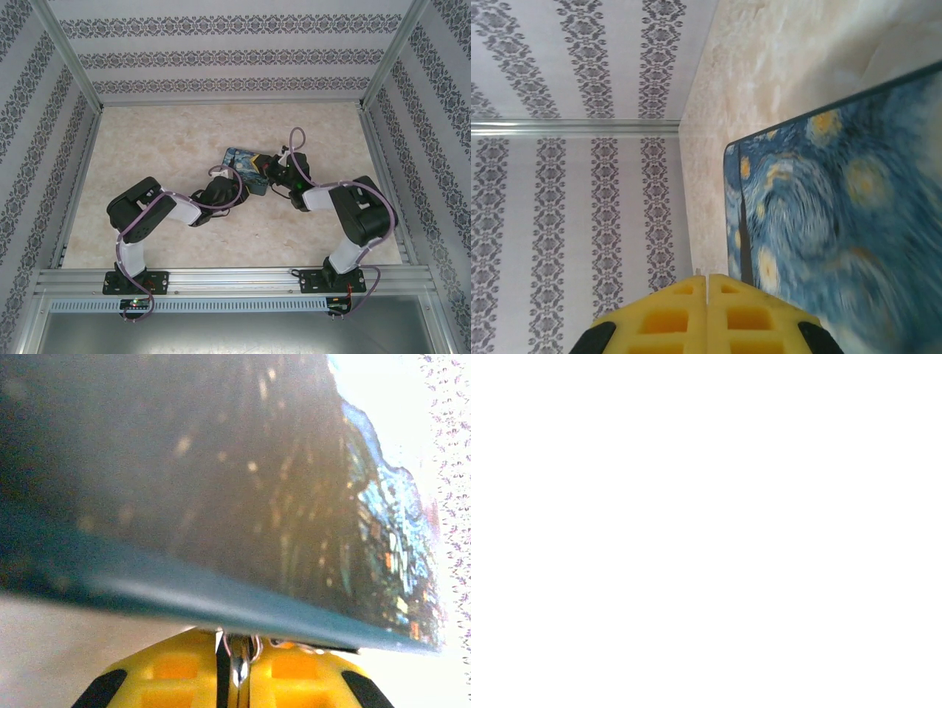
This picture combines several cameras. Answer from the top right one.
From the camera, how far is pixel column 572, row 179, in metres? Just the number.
0.756
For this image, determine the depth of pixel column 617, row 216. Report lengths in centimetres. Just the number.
75.6
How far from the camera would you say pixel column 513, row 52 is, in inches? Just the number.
20.7
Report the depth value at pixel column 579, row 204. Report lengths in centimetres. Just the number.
74.3
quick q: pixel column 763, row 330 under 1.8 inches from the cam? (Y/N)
N
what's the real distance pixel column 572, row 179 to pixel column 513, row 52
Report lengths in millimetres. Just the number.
328
